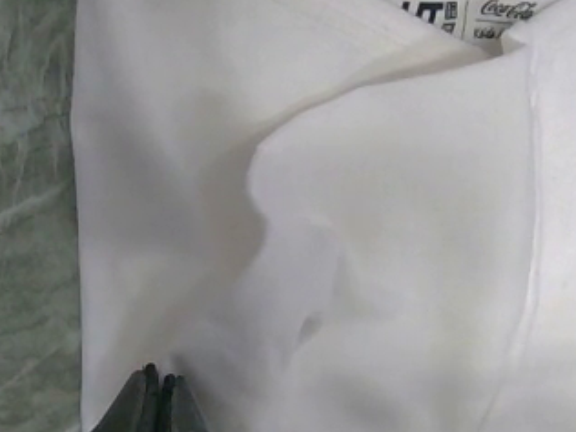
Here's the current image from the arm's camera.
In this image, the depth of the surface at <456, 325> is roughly 26.4 centimetres.
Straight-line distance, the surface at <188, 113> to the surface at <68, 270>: 5.5 centimetres.
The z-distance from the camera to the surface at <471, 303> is 26.2 centimetres.
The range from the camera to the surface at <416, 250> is 24.3 centimetres.
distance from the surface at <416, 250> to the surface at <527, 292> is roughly 5.6 centimetres
